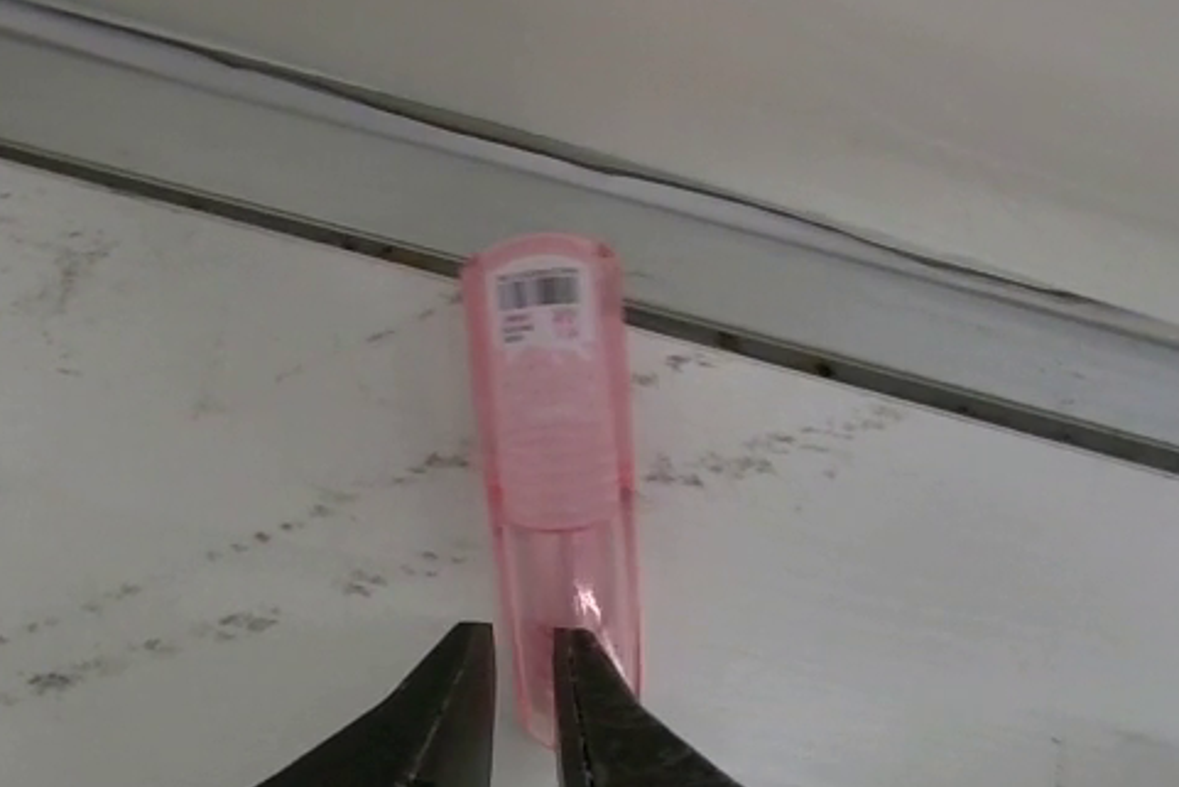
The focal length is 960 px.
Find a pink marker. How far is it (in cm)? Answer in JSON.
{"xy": [542, 295], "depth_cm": 15.7}
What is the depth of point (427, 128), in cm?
18.3
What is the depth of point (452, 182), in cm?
18.2
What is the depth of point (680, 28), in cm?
17.3
